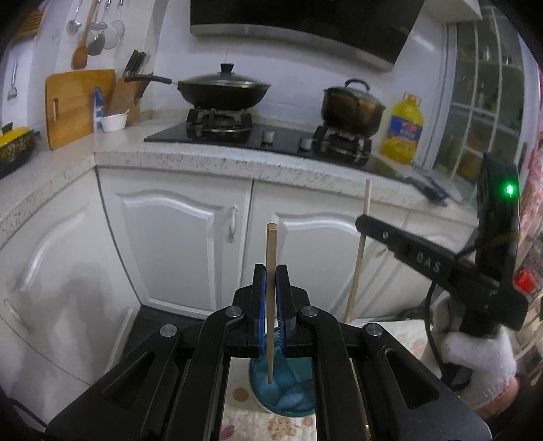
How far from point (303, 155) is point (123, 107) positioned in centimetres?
73.8

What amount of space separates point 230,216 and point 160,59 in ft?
2.978

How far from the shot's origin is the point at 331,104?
58.4 centimetres

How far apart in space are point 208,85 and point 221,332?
25.07 inches

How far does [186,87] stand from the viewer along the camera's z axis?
0.518 m

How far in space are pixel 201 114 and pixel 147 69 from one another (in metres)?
0.368

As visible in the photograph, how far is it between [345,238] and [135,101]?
931 millimetres

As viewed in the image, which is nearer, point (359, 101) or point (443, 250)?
point (443, 250)

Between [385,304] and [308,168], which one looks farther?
[385,304]

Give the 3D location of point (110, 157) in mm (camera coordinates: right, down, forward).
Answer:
(-391, -160, 389)

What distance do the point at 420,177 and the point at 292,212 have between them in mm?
580

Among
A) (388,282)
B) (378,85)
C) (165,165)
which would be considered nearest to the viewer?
(165,165)

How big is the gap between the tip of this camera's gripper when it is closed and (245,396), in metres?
0.284

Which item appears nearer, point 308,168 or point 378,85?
point 308,168

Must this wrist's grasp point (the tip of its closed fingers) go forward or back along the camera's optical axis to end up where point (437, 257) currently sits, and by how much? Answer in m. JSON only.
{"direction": "back", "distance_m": 0.041}

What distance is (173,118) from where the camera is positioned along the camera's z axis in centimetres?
82.4

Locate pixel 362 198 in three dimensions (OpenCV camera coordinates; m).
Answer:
(0.229, -0.057, 0.475)

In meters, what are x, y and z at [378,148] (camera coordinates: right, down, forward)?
(0.556, -0.372, 0.911)

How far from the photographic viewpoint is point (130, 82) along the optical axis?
55.2cm

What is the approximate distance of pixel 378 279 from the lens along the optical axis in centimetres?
66.1

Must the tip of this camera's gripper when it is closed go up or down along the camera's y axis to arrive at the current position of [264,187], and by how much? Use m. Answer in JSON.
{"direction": "up", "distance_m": 0.113}

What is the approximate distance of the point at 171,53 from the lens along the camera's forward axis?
2.208ft

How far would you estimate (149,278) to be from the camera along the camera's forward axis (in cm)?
67.1

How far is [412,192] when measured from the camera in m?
0.455

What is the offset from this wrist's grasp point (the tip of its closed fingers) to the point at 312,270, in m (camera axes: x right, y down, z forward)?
(0.136, 0.116, 0.490)

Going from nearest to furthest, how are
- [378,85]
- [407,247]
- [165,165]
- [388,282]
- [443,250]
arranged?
[443,250]
[407,247]
[165,165]
[388,282]
[378,85]

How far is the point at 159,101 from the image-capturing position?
0.808m
